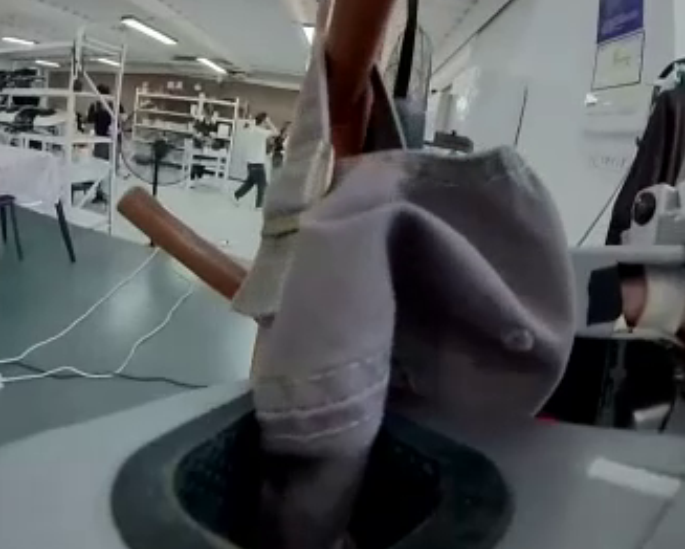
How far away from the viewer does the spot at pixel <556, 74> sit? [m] ~1.339 metres
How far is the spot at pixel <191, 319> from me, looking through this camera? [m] ~1.574 metres
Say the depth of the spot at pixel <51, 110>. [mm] ~1845 millimetres
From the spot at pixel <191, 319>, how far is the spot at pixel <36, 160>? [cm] ~126.1 centimetres
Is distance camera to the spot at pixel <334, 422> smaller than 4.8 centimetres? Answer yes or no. no
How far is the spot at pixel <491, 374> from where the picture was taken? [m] ~0.108 metres
